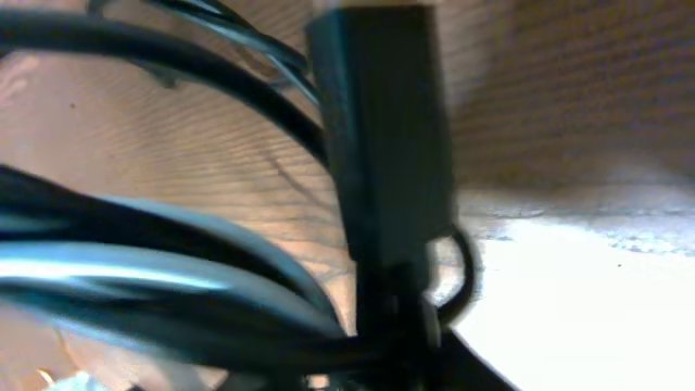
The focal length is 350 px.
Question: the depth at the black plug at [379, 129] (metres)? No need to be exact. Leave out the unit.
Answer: 0.07

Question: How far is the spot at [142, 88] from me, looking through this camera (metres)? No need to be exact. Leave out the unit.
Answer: 0.22

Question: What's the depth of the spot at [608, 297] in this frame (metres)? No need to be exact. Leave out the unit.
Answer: 0.10

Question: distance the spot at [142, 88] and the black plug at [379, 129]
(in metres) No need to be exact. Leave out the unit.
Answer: 0.21

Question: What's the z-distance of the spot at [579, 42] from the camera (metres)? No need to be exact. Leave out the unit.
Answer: 0.09

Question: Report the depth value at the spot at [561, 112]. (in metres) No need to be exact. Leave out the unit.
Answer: 0.09

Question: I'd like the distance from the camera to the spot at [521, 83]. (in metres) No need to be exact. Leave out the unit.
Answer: 0.10

